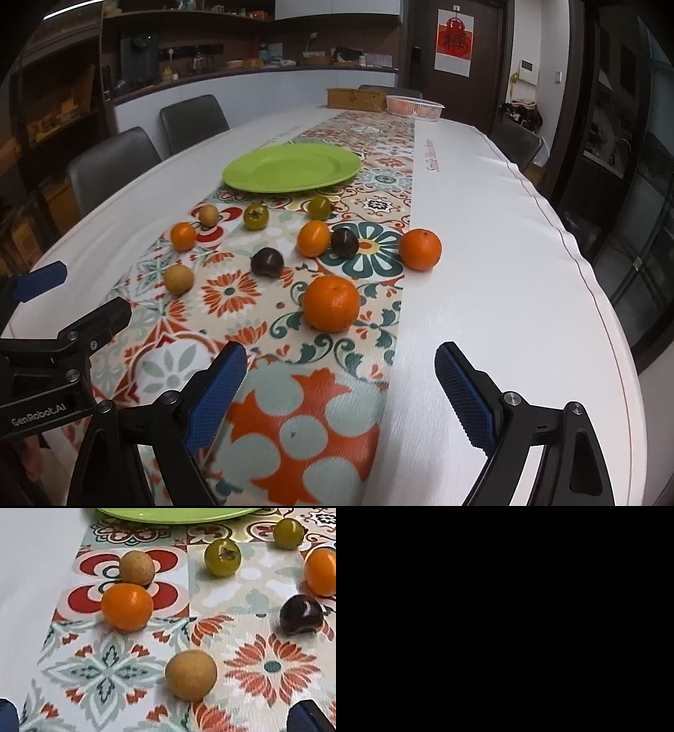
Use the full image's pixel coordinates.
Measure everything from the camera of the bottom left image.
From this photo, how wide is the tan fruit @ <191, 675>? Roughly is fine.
1 in wide.
